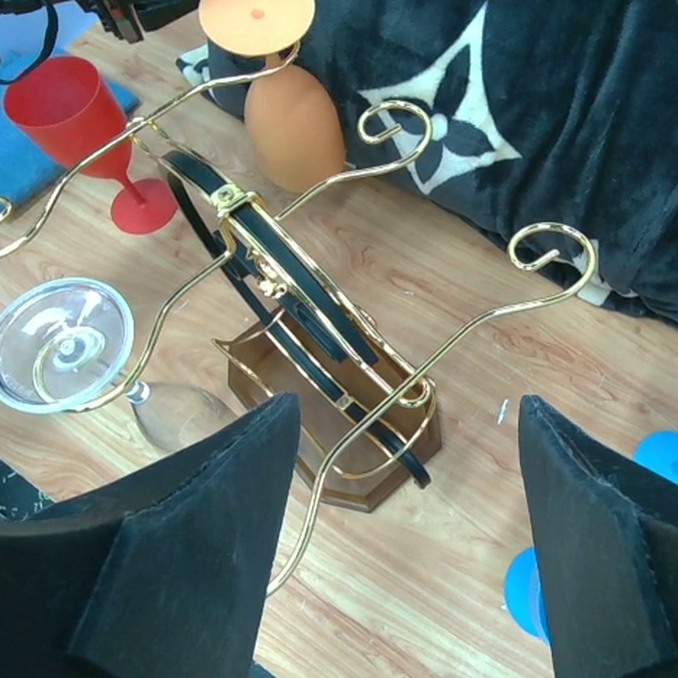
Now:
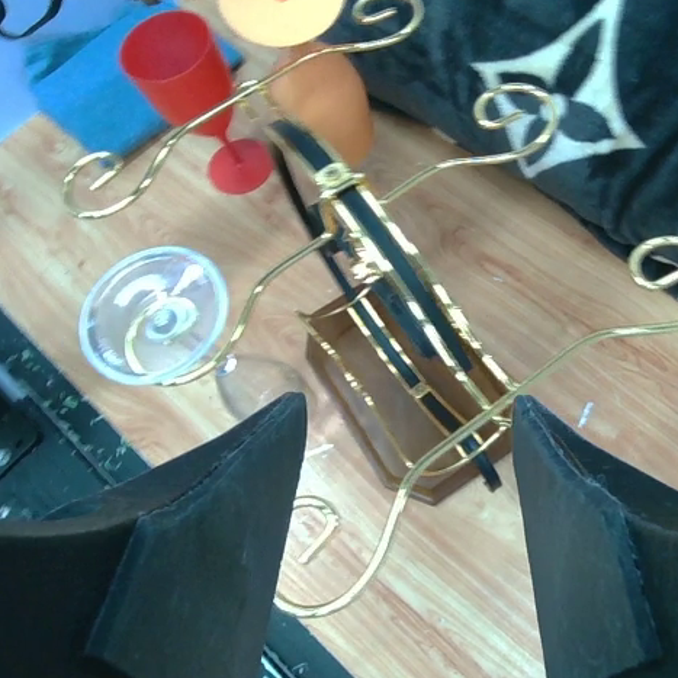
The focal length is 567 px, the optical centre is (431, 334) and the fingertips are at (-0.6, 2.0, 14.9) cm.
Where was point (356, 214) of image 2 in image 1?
[253, 230]
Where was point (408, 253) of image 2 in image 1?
[311, 266]
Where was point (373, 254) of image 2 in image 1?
[277, 268]
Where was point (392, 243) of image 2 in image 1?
[294, 257]
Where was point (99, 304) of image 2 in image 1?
[2, 338]
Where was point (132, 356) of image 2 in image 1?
[41, 386]
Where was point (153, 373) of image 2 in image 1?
[62, 401]
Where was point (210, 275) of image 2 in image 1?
[112, 299]
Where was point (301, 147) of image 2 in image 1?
[194, 173]
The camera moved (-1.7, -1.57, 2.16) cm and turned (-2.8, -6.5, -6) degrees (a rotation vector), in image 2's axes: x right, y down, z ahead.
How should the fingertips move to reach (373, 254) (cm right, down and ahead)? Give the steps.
Same point in image 1: (277, 268)
Lens distortion: small
Corrected for the turn = (277, 268) rotated by (2.8, 6.5, 6) degrees = (352, 229)
Disparity in y = 229 − 254 = -25 px
Pixels from centre = 229 − 334 = -105 px
Depth = (focal length × move down − pixels from centre × move ahead) ÷ disparity = (567 × (-1.57) − (-105) × 2.16) ÷ (-25) = (-890.19 − (-226.8)) ÷ (-25) = -663.39 ÷ (-25) = 26.5 cm
Right of the camera = (x − centre x) × depth ÷ focal length = (373 − 431) × 26.5 ÷ 567 = -2.7 cm
Down from the camera = (y − centre y) × depth ÷ focal length = (254 − 334) × 26.5 ÷ 567 = -3.7 cm
Offset = (right, down, depth) − fingertips = (-2.7, -3.7, 26.5) − (-0.6, 2.0, 14.9) = (-2.1, -5.7, 11.6) cm
Would closing now pinch that exact spot? no
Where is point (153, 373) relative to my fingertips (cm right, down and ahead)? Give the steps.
Same point in image 1: (62, 401)
Lens distortion: small
Corrected for the turn = (62, 401) rotated by (2.8, 6.5, 6) degrees = (145, 337)
Disparity in y = 337 − 373 = -36 px
Pixels from centre = 337 − 334 = 3 px
Depth = (focal length × move down − pixels from centre × move ahead) ÷ disparity = (567 × (-1.57) − 3 × 2.16) ÷ (-36) = (-890.19 − 6.48) ÷ (-36) = -896.67 ÷ (-36) = 24.9 cm
Right of the camera = (x − centre x) × depth ÷ focal length = (153 − 431) × 24.9 ÷ 567 = -12.2 cm
Down from the camera = (y − centre y) × depth ÷ focal length = (373 − 334) × 24.9 ÷ 567 = 1.7 cm
Offset = (right, down, depth) − fingertips = (-12.2, 1.7, 24.9) − (-0.6, 2.0, 14.9) = (-11.6, -0.3, 10.0) cm
Would closing now pinch that exact spot? no
